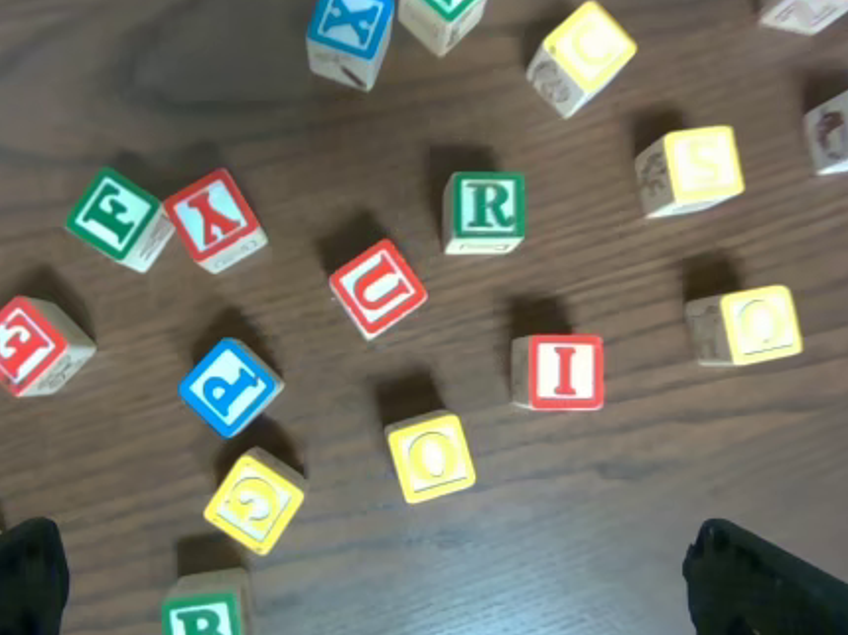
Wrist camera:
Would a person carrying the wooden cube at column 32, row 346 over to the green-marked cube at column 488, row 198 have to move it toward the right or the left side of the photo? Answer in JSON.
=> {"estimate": "right"}
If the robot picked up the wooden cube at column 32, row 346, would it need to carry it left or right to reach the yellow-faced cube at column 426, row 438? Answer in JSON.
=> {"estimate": "right"}
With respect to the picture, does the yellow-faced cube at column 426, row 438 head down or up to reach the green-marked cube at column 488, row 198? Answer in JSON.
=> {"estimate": "up"}
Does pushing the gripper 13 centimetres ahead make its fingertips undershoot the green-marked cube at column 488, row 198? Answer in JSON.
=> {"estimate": true}
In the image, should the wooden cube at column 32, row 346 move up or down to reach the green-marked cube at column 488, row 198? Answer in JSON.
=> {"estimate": "up"}
